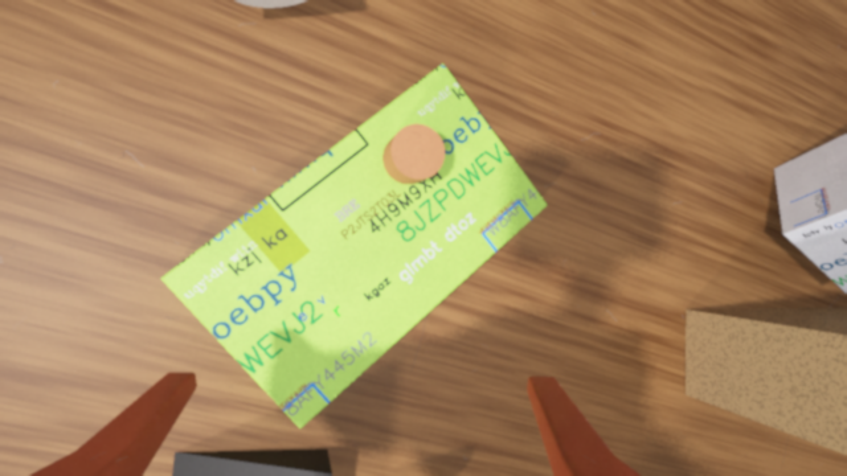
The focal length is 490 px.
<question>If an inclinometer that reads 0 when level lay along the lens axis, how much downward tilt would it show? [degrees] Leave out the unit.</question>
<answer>74</answer>
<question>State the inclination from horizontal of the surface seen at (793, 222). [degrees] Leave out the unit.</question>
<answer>89</answer>
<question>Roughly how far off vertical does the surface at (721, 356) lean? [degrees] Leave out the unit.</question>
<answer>0</answer>
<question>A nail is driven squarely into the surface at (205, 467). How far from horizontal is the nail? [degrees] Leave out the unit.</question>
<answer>68</answer>
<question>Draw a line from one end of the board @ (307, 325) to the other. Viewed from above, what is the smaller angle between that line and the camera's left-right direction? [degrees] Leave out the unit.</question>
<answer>40</answer>
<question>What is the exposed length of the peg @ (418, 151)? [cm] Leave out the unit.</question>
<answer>1.4</answer>
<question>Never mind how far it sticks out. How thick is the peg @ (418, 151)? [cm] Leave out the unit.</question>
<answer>1.7</answer>
